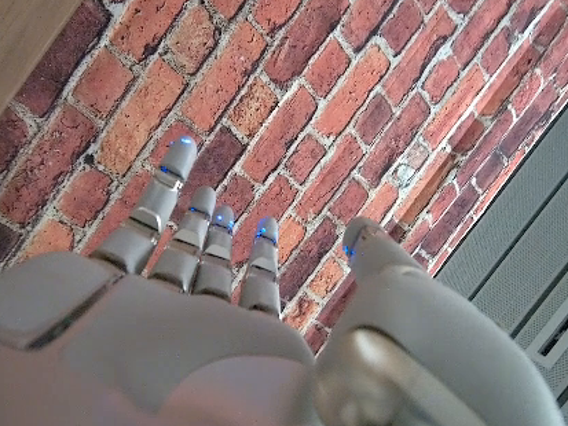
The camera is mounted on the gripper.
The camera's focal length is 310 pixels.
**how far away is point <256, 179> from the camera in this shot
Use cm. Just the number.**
58

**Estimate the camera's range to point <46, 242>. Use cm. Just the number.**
46

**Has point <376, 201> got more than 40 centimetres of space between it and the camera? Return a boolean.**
true

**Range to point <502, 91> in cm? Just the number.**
75

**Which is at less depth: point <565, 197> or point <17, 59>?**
point <17, 59>

